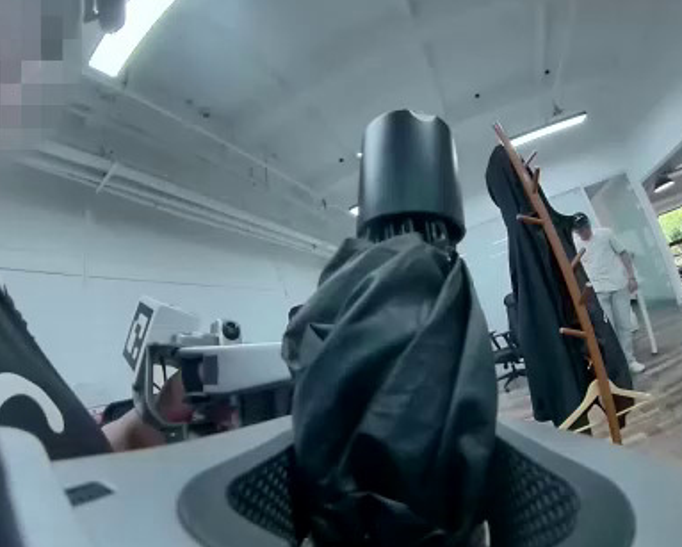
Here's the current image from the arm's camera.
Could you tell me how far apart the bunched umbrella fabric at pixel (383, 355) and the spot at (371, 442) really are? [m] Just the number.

0.03

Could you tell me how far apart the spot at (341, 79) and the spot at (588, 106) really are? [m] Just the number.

3.63

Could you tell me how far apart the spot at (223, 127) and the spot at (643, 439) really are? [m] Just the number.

4.64

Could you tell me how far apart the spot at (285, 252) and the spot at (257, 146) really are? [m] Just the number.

1.59

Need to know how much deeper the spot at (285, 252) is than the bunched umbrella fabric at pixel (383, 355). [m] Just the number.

4.20

